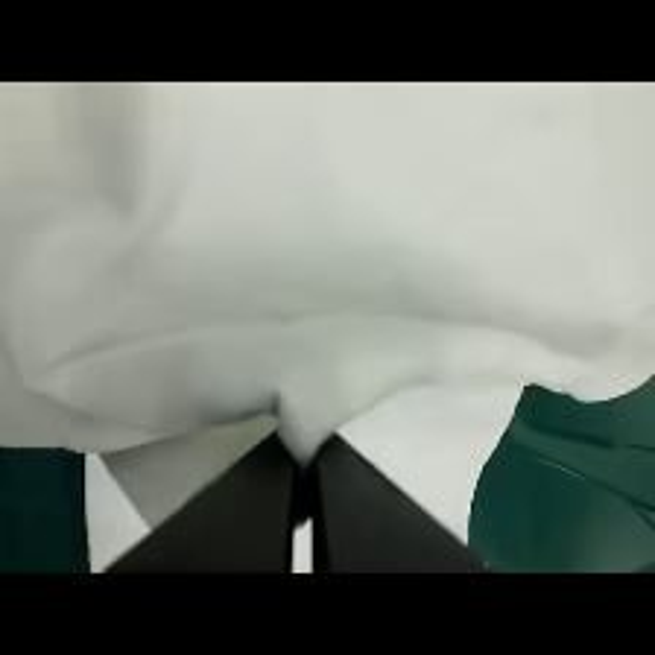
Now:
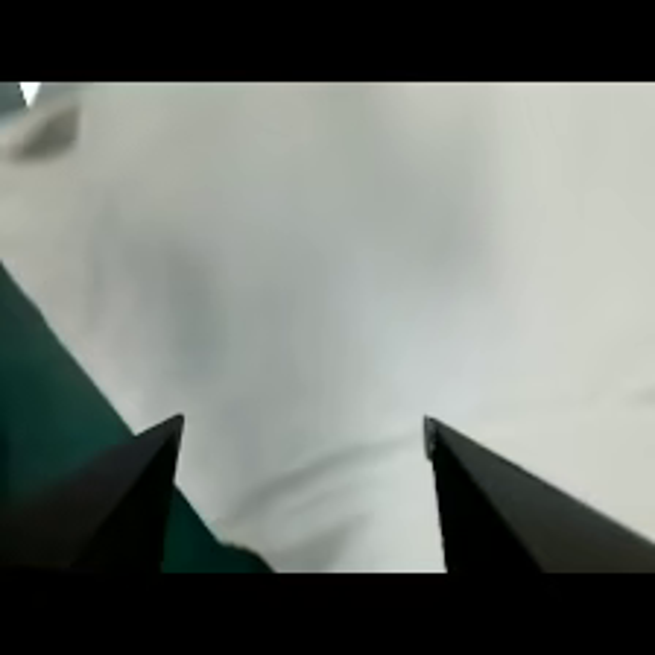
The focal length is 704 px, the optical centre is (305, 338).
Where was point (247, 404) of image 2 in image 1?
out of view
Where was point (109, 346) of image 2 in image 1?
out of view
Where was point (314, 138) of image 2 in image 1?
out of view
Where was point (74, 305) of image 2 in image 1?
out of view
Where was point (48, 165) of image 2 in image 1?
out of view
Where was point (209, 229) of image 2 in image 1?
out of view
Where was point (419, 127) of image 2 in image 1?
out of view
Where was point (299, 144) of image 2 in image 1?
out of view
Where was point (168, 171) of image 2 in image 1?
out of view
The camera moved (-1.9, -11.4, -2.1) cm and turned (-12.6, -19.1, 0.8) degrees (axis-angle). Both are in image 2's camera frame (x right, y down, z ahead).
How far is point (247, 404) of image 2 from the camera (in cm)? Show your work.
In image 1: out of view, so can't triangulate
Depth: about 29.0 cm
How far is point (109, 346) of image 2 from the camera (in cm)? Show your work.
In image 1: out of view, so can't triangulate
Depth: about 27.2 cm
